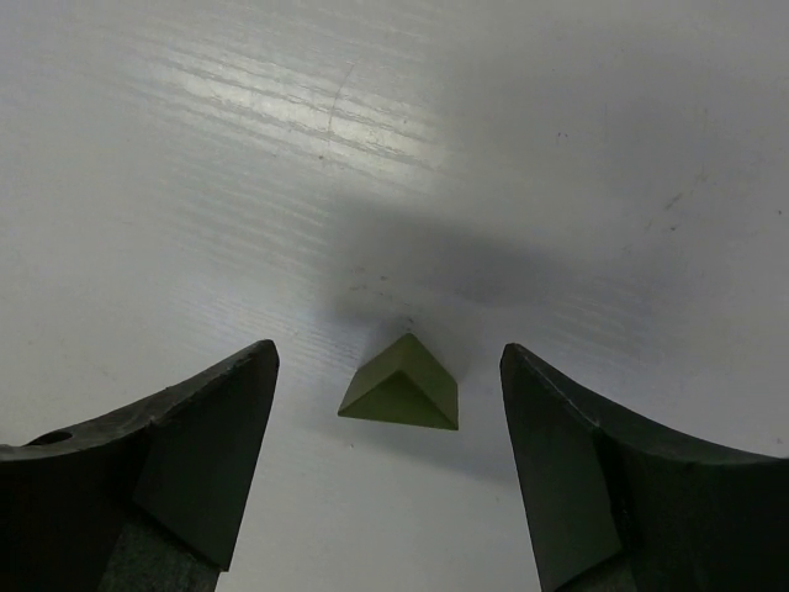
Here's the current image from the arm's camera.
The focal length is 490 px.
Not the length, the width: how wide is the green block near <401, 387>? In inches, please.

1.4 in

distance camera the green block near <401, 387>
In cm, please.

14.9 cm

